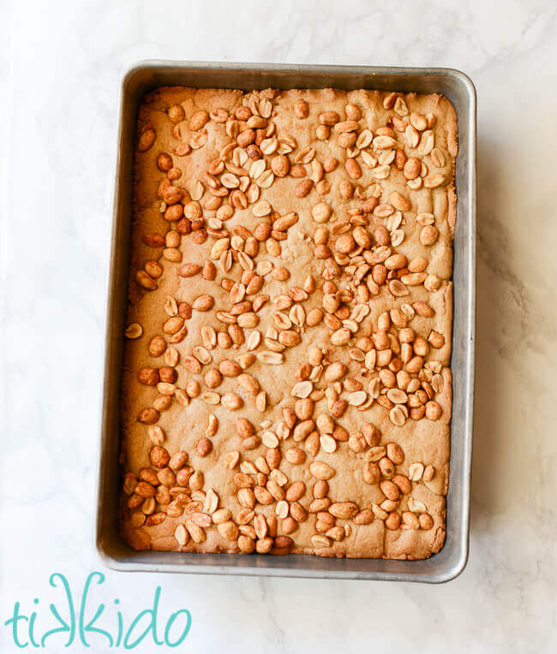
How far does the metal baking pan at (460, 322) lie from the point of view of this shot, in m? 0.683 m
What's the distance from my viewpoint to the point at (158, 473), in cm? 68.8 cm
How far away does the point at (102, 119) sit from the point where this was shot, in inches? 29.7 in
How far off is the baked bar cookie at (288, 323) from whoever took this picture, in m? 0.688 m
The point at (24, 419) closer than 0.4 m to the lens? no
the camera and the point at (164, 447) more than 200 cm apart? no
